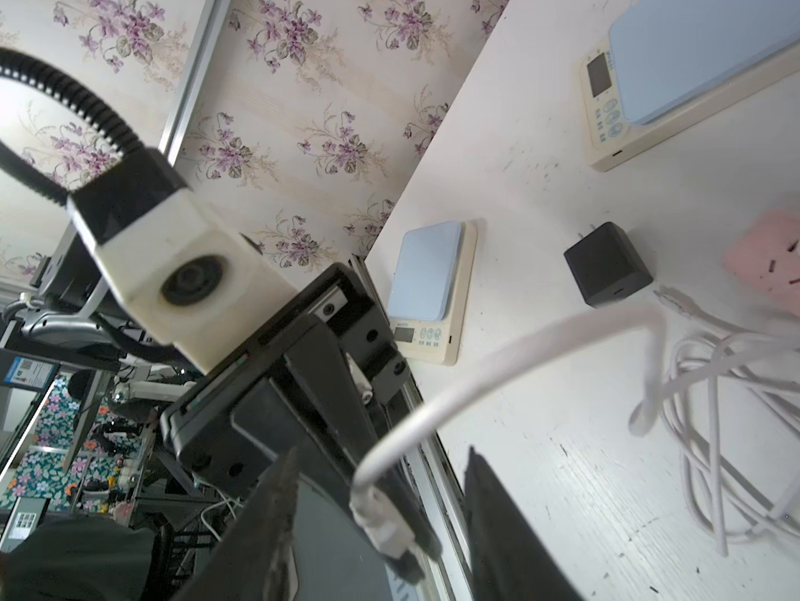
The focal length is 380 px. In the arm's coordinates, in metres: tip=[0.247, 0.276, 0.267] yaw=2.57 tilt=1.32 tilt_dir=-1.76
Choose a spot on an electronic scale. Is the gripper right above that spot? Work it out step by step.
Electronic scale: pixel (755, 11)
Going straight down, the gripper lands at: (767, 533)
Gap right in the image ≈ 0.142 m (measured in the arm's xy plane; from this camera angle, the point appears left of the landing spot)
Gap up in the image ≈ 0.278 m
Image right, in the arm's axes = (cos(yaw), sin(yaw)) = (cos(2.57), sin(2.57)) = (-0.841, 0.541)
Image up, in the arm's axes = (-sin(yaw), cos(yaw)) = (-0.541, -0.841)
Move = gap right * image right + gap up * image up = 0.142 * (-0.841, 0.541) + 0.278 * (-0.541, -0.841) = (-0.270, -0.157) m
New position = tip + move = (0.247, 0.276) + (-0.270, -0.157) = (-0.023, 0.119) m
Distance to move = sqrt((-0.270)^2 + (-0.157)^2) = 0.312 m
Lined up (within 0.02 m)? 0.312 >= 0.02, so no
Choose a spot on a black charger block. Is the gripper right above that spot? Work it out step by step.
Black charger block: pixel (607, 267)
Going straight down, the gripper lands at: (767, 533)
Gap right in the image ≈ -0.014 m
Gap up in the image ≈ 0.167 m
Image right, in the arm's axes = (cos(yaw), sin(yaw)) = (cos(2.57), sin(2.57)) = (-0.841, 0.541)
Image up, in the arm's axes = (-sin(yaw), cos(yaw)) = (-0.541, -0.841)
Move = gap right * image right + gap up * image up = -0.014 * (-0.841, 0.541) + 0.167 * (-0.541, -0.841) = (-0.079, -0.148) m
New position = tip + move = (0.247, 0.276) + (-0.079, -0.148) = (0.168, 0.128) m
Distance to move = sqrt((-0.079)^2 + (-0.148)^2) = 0.168 m
Lined up (within 0.02 m)? 0.168 >= 0.02, so no
